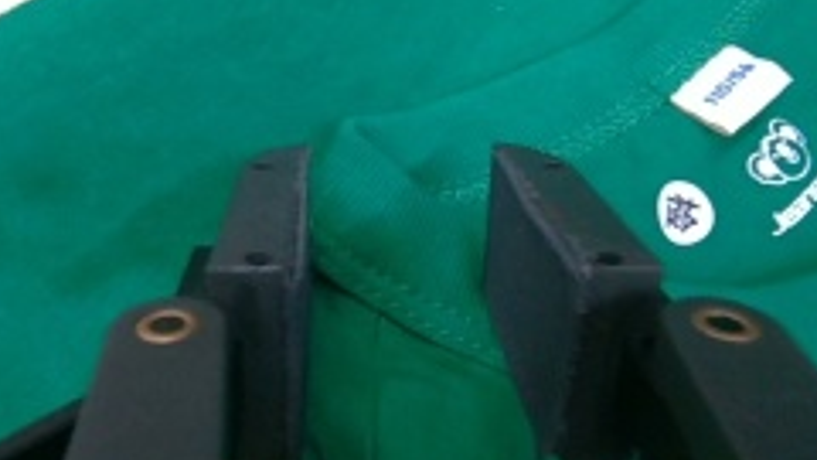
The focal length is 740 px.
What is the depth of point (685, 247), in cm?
10.9
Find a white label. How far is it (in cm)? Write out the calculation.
Position in the image: (730, 90)
Edges: (705, 63), (756, 114)
Span in the image = √((756 - 705)² + (114 - 63)²) = 72 px
Real span ≈ 1.2 cm
Depth = focal length · real span / span in the image = 740 · 1.2 / 72 = 12.3 cm
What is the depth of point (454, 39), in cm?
12.9
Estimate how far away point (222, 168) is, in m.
0.107
